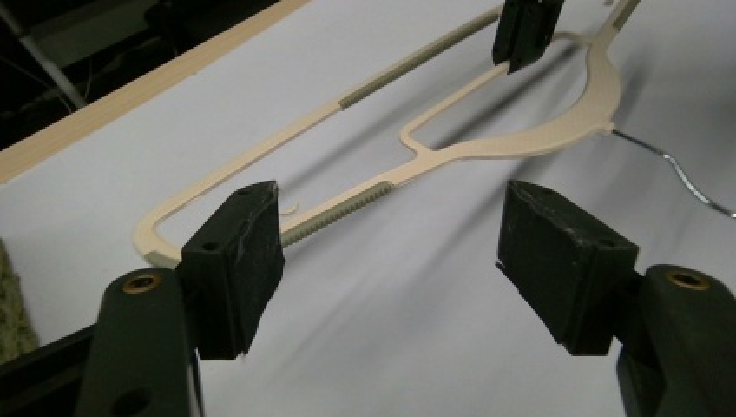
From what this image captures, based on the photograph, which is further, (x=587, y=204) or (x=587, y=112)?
(x=587, y=204)

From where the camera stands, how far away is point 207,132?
342 millimetres

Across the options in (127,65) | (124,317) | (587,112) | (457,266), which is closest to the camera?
(124,317)

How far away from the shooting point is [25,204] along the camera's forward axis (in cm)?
31.0

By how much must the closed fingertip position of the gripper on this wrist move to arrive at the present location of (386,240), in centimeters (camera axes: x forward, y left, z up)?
(13.2, -0.2, -1.3)

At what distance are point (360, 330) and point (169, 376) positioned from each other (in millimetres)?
167

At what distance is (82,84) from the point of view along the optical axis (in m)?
1.513

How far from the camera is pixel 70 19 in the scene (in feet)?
4.310

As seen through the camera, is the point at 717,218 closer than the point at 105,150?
Yes

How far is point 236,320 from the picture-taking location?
3.00 inches

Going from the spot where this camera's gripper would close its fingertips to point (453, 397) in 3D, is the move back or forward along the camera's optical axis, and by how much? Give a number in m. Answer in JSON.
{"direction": "forward", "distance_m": 0.071}

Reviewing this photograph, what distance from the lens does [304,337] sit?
8.34 inches

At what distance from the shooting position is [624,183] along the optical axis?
253mm

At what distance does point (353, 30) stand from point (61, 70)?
1.469 meters

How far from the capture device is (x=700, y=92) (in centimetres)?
30.2

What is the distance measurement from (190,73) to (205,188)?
314 millimetres

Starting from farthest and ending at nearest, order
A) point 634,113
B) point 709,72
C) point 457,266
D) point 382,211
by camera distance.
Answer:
1. point 709,72
2. point 634,113
3. point 382,211
4. point 457,266

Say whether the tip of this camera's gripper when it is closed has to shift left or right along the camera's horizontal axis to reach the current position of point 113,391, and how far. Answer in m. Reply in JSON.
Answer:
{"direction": "left", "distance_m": 0.043}

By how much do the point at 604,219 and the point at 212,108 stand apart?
1.131 ft

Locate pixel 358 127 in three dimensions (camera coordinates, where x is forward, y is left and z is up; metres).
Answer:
(0.318, 0.008, 0.068)

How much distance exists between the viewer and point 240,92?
37.6 centimetres

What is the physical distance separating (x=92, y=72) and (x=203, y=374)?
6.341 feet

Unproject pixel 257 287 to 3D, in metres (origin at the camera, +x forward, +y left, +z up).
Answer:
(0.086, 0.025, -0.018)

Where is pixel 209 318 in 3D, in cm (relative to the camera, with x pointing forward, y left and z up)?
(7.4, 3.1, -2.2)

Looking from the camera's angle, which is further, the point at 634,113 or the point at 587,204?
the point at 634,113

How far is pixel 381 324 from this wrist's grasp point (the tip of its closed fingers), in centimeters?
11.3

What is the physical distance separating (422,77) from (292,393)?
28.3 centimetres
